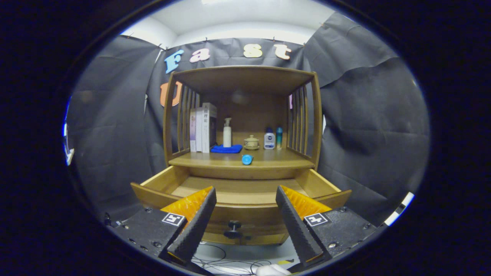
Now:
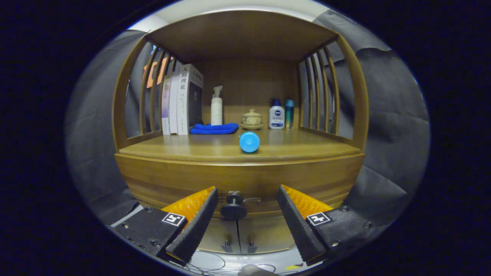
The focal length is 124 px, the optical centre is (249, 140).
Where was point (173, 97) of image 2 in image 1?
[199, 127]
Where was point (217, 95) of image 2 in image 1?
[227, 124]
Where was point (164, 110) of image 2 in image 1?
[192, 135]
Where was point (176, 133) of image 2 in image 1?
[201, 151]
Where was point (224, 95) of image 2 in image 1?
[232, 124]
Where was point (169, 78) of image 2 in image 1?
[194, 112]
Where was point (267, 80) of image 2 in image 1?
[263, 112]
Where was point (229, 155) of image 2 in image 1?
[235, 165]
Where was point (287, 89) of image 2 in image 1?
[278, 118]
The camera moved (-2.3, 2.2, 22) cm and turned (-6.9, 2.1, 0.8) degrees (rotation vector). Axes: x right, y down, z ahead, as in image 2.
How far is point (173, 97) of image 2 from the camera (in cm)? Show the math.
Match in image 1: (199, 127)
Lens distortion: too large to triangulate
Depth ≈ 32.1 cm
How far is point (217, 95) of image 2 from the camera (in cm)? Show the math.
Match in image 1: (227, 124)
Lens distortion: too large to triangulate
Depth ≈ 45.3 cm
